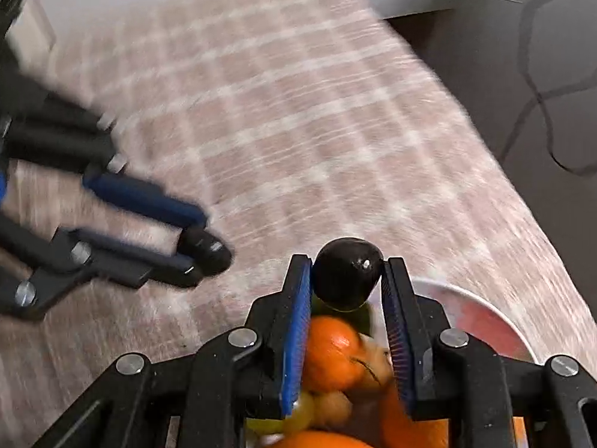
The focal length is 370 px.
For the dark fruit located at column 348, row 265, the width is 2.1 cm.
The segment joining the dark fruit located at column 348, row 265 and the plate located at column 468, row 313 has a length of 10.9 cm.
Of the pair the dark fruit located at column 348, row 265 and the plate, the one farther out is the plate.
